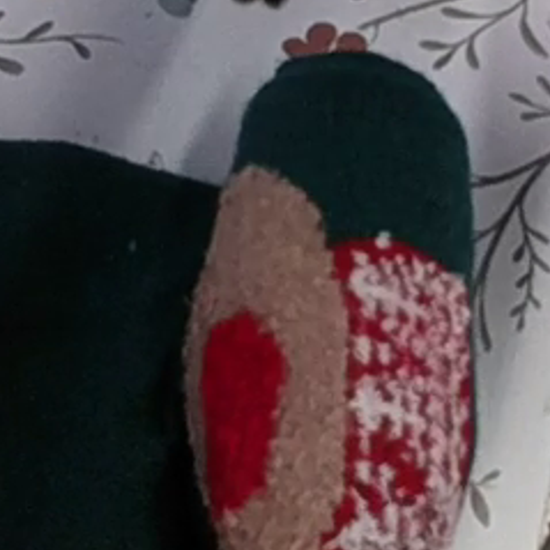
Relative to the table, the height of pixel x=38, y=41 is 0.000 meters.
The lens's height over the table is 0.115 meters.
